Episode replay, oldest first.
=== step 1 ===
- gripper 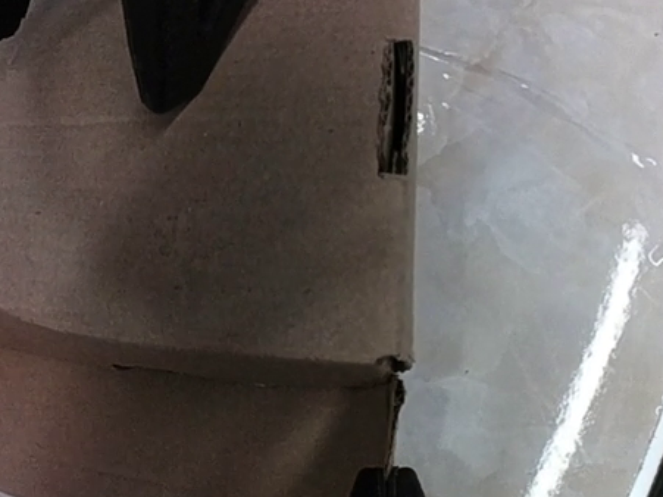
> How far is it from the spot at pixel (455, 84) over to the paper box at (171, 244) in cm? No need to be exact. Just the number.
10
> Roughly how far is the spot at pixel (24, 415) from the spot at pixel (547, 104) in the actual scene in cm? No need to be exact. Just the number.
19
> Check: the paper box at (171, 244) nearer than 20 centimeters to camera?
yep
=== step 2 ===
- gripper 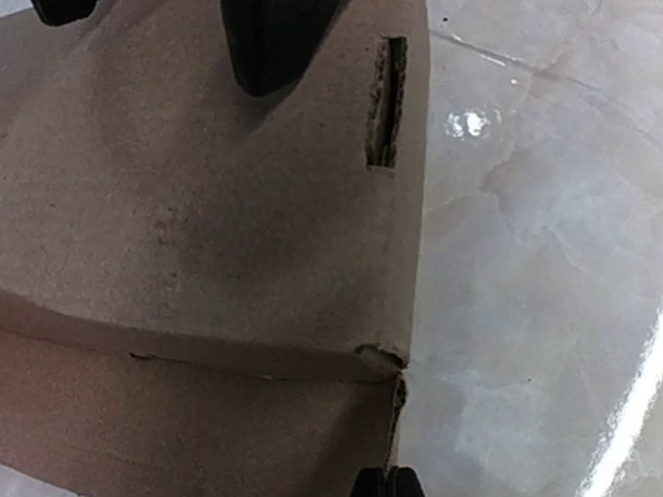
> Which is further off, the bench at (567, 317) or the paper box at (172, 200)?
bench
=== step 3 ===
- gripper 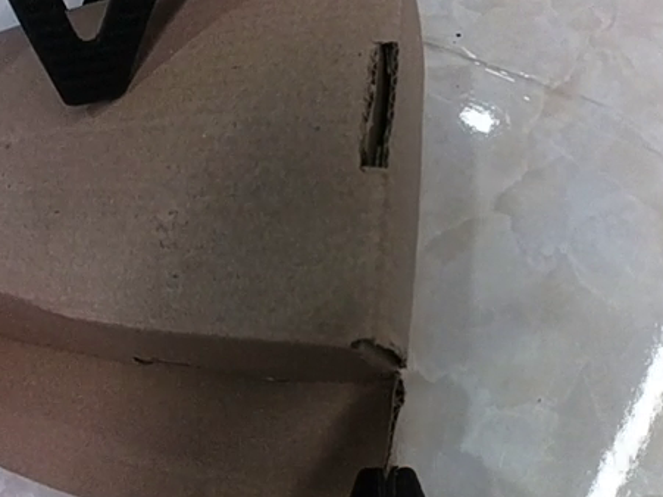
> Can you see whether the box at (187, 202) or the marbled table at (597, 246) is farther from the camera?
marbled table
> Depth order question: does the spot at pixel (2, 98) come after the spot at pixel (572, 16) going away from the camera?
nope
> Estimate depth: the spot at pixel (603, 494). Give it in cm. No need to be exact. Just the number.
11
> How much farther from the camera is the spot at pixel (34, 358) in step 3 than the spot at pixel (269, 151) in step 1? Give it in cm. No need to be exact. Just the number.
6
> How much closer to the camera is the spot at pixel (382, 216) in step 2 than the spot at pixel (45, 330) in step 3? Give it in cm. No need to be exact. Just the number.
4
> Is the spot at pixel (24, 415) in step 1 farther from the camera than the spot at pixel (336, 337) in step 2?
yep
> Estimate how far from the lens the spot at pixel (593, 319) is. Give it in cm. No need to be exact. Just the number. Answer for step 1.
13
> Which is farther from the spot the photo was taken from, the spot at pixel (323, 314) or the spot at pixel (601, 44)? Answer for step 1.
spot at pixel (601, 44)
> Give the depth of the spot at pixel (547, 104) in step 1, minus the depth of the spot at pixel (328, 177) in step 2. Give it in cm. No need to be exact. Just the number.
5
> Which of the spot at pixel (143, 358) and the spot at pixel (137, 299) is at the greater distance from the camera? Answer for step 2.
spot at pixel (143, 358)
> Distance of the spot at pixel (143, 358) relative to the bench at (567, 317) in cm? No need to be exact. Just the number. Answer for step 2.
12
